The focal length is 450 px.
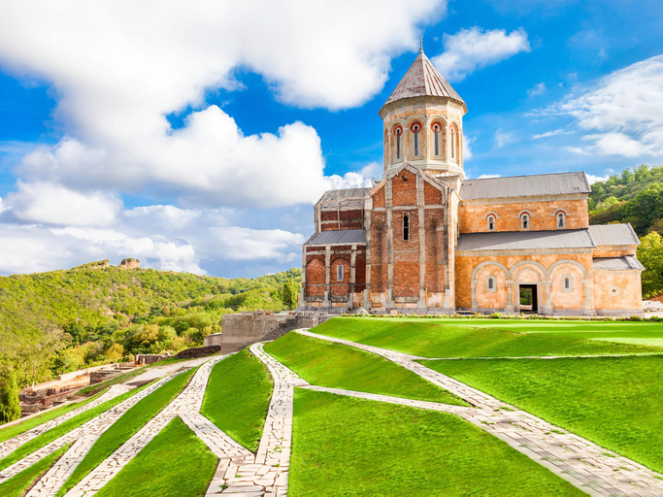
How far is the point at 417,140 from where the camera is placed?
128 ft

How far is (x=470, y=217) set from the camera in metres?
37.0

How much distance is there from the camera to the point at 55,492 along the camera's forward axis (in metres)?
9.56

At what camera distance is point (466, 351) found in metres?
13.8

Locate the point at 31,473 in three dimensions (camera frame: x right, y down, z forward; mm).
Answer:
(-7381, 5536, 11226)

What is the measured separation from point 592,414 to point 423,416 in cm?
294

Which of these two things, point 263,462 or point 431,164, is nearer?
point 263,462

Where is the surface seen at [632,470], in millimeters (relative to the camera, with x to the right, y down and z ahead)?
(3965, 2920, 5779)

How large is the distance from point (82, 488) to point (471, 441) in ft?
25.1

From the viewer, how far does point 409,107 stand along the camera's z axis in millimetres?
39011

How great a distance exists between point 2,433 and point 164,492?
16.2 metres

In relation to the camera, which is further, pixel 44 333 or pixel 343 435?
pixel 44 333

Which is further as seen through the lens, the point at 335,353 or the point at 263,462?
the point at 335,353

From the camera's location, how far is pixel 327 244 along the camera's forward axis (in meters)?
38.5

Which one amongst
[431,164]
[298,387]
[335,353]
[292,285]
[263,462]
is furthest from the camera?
[292,285]

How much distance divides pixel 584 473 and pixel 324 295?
3238cm

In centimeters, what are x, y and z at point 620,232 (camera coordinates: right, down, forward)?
(2244, -125, 3404)

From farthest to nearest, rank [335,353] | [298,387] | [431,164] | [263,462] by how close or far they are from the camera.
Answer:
1. [431,164]
2. [335,353]
3. [298,387]
4. [263,462]

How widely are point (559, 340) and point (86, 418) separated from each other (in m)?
16.4

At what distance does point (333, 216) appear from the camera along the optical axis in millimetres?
44167

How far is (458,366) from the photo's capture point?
1219 centimetres

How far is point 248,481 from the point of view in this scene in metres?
7.32

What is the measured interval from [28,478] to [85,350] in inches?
2467
